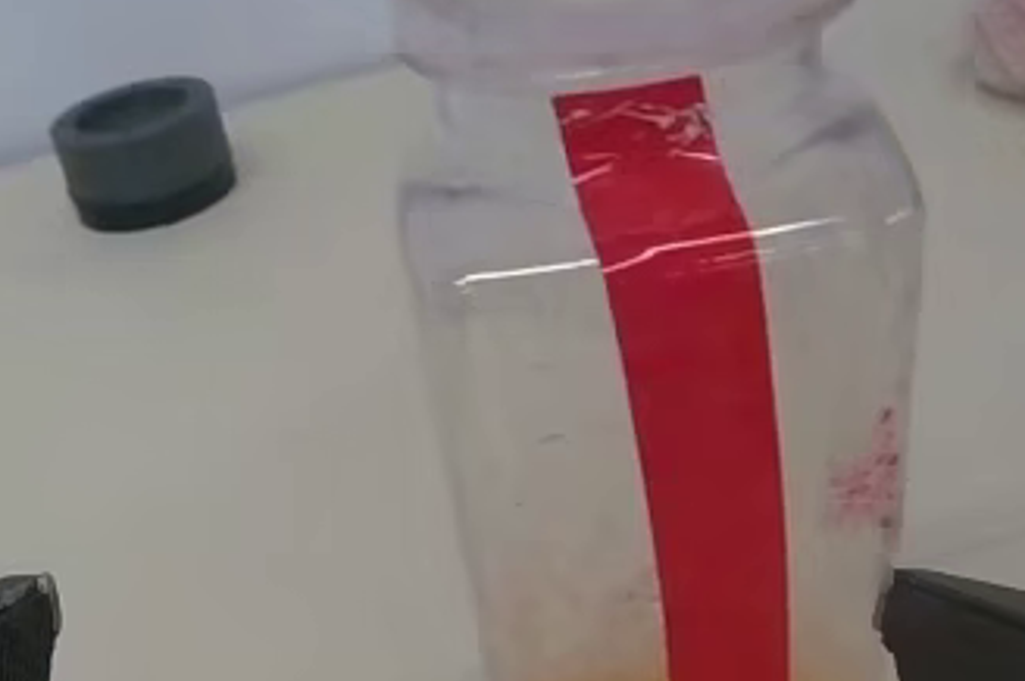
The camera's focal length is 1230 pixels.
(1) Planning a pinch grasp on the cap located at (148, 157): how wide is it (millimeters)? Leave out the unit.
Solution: 61
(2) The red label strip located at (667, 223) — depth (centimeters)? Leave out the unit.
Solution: 10.2
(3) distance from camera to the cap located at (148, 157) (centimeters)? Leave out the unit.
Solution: 44.4
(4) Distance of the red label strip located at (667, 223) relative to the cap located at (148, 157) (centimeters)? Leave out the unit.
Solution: 37.2
